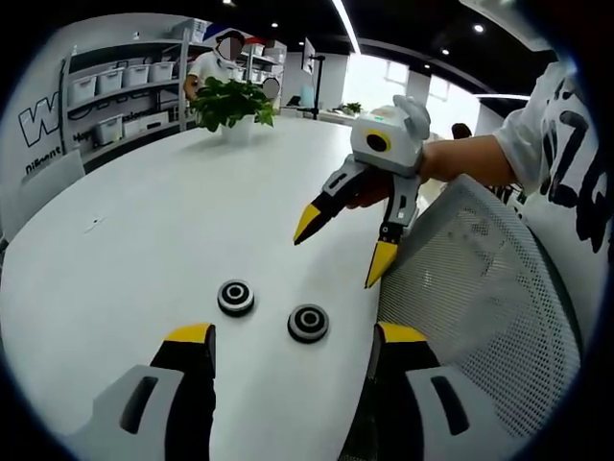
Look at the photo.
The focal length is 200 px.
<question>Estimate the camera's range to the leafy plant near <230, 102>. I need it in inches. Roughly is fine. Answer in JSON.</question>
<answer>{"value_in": 25}</answer>
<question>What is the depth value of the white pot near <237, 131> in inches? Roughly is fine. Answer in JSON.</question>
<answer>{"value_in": 29}</answer>
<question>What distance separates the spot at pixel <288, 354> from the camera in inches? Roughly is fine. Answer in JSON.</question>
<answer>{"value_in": 7}</answer>
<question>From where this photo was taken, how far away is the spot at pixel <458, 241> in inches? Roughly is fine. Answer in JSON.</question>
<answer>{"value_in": 8}</answer>
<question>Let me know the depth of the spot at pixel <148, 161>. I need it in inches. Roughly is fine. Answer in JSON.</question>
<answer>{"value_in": 23}</answer>
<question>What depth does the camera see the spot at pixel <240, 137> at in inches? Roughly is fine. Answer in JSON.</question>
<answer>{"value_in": 30}</answer>
